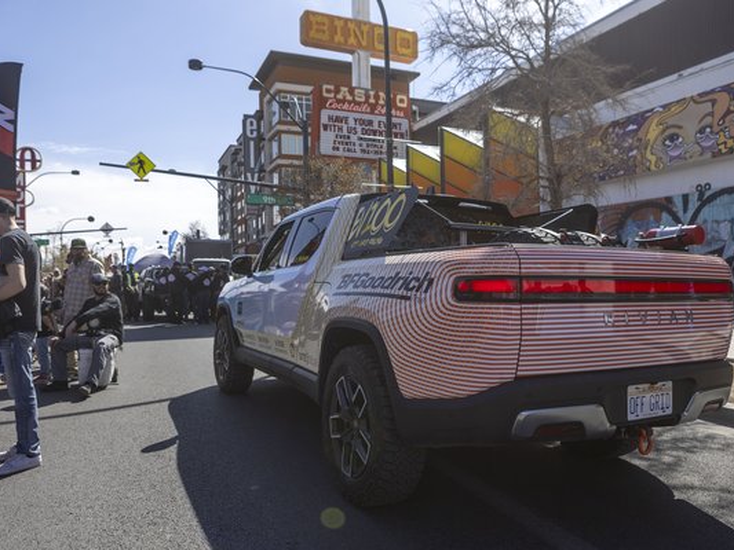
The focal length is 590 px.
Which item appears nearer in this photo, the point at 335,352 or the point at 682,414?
the point at 682,414

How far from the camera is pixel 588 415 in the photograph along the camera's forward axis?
269cm

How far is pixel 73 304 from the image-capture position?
7487 millimetres

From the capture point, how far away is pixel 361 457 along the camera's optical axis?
3295 mm

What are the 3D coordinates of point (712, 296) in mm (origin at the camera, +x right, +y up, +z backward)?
(1884, -116, -3162)

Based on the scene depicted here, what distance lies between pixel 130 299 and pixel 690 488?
738 inches

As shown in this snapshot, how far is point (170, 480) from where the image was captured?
3.84m

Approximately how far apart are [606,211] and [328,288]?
15.5 metres

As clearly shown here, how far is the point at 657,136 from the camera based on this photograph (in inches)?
622

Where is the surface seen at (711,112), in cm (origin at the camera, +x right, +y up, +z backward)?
(851, 404, -1434)

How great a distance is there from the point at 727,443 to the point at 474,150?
1303cm

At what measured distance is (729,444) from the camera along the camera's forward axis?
4.35 m

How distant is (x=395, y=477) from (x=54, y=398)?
17.5 ft

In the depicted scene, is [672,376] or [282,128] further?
[282,128]

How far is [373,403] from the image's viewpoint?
310cm

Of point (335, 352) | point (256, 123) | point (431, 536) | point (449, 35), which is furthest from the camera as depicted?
point (256, 123)

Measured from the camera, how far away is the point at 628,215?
16787 millimetres

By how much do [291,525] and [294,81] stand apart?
56052 millimetres

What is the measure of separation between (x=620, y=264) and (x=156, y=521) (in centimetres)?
277

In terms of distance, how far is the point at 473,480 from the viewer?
370 cm

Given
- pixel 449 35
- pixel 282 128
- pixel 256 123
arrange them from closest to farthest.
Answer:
pixel 449 35
pixel 282 128
pixel 256 123

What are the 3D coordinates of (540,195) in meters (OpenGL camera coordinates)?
(3.60, 1.64, -12.09)

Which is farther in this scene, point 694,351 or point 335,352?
point 335,352
